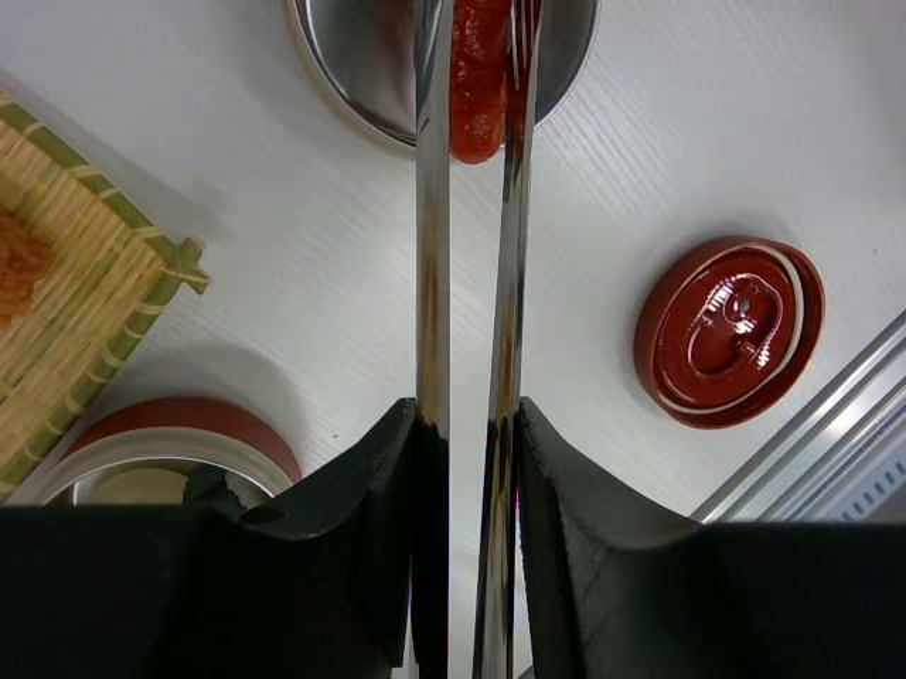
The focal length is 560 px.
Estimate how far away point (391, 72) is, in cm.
23.0
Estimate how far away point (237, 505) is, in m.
0.238
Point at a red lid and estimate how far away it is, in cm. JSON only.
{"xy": [728, 328], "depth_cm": 33.0}
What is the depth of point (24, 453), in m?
0.246
